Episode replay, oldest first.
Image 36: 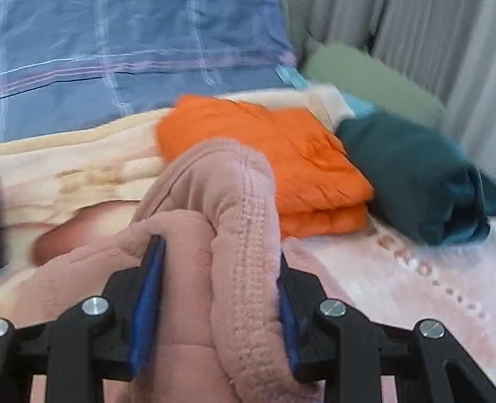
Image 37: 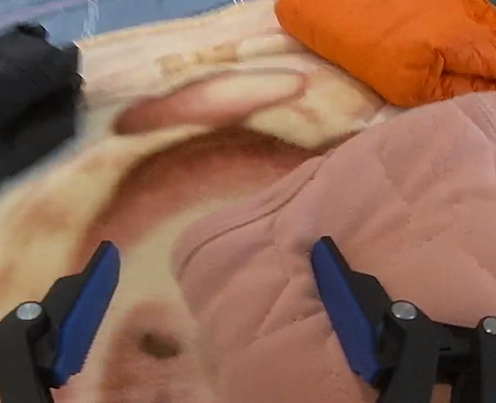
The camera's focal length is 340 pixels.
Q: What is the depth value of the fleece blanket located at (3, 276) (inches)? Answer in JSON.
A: {"result_in": 7.2}
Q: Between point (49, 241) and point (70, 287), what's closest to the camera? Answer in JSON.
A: {"result": "point (70, 287)"}
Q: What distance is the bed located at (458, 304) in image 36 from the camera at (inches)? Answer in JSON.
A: {"result_in": 14.9}
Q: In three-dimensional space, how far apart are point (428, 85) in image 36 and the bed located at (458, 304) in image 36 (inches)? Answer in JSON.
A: {"result_in": 37.7}
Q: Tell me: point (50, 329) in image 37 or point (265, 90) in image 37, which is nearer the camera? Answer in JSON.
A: {"result": "point (50, 329) in image 37"}
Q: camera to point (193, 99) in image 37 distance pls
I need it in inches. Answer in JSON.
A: {"result_in": 11.0}
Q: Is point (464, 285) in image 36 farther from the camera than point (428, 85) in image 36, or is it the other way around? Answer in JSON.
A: {"result": "point (428, 85) in image 36"}
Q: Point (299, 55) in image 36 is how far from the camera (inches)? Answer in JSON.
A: {"result_in": 52.7}
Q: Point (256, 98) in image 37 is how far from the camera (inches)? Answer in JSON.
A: {"result_in": 10.9}
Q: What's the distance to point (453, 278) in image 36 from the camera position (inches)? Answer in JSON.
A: {"result_in": 16.2}
